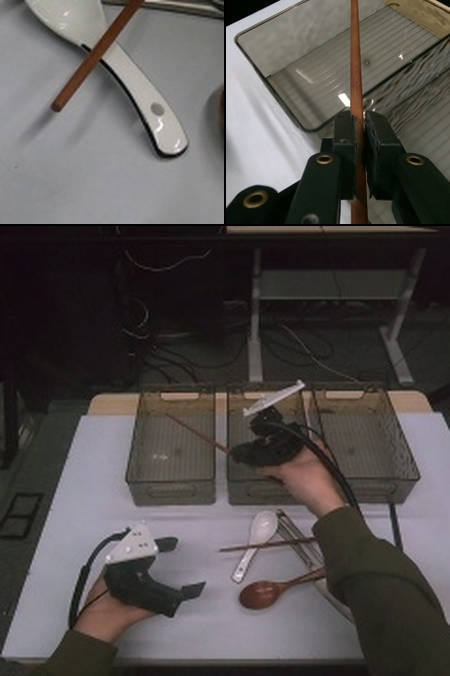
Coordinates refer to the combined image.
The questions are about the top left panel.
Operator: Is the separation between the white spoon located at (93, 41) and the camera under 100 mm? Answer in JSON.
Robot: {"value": false}
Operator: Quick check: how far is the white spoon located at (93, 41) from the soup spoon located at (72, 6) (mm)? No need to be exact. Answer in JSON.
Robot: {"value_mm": 30}
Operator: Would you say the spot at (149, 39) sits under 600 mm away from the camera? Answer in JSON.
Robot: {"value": true}
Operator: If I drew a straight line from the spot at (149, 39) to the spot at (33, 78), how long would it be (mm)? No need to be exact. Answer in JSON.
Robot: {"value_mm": 74}
